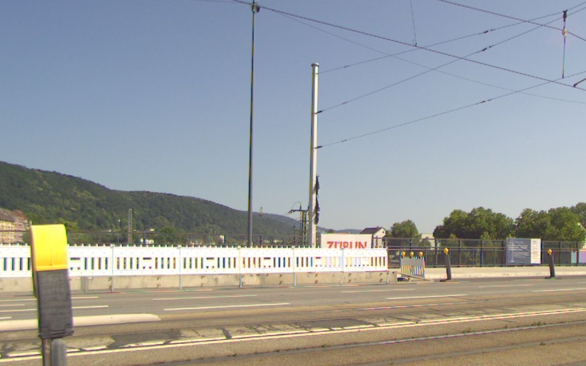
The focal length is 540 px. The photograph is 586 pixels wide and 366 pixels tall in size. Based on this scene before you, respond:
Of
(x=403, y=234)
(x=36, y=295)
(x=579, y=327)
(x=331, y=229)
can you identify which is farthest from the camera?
(x=403, y=234)

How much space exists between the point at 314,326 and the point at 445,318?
2212 mm

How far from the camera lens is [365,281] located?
2061cm

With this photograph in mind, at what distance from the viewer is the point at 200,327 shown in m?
7.81

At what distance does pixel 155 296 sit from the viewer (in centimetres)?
1463

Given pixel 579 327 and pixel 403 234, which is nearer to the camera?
pixel 579 327

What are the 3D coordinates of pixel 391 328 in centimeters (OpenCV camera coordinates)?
(141, 200, 754)

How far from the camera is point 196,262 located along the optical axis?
19.4 metres

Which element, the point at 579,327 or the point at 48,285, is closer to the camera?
the point at 579,327

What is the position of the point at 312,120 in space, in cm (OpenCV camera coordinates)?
(93, -279, 2595)

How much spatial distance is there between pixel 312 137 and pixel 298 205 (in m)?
25.6

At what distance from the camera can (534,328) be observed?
296 inches

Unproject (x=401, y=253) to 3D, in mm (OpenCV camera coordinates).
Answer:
(5308, 3287, 25945)

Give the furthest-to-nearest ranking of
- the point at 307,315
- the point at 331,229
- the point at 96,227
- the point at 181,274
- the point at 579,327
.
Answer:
the point at 331,229 > the point at 96,227 > the point at 181,274 > the point at 307,315 > the point at 579,327

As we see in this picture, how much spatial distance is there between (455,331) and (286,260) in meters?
13.7

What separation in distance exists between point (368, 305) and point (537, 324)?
10.9 ft

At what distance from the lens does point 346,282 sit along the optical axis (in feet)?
66.0

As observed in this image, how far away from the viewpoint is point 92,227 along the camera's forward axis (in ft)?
84.6

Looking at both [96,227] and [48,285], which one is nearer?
[48,285]

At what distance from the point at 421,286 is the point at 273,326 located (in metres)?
11.0

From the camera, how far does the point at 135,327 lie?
792 cm

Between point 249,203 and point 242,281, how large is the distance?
518 centimetres

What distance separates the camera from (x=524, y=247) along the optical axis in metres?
37.2
